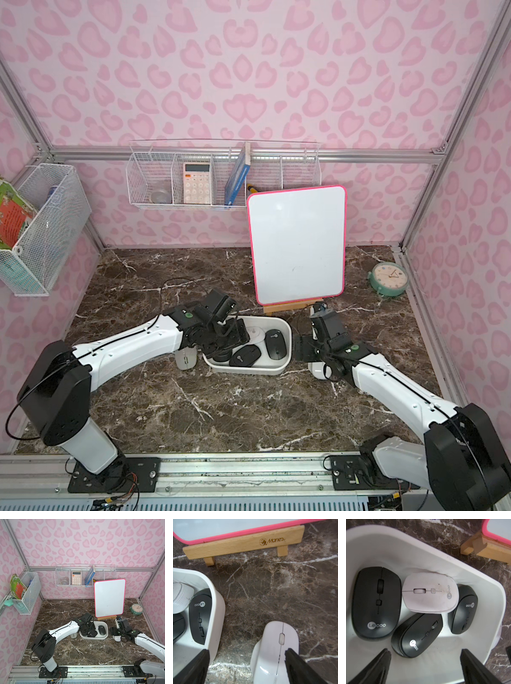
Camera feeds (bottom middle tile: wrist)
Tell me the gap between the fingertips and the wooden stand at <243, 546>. Approx. 14.3 centimeters.
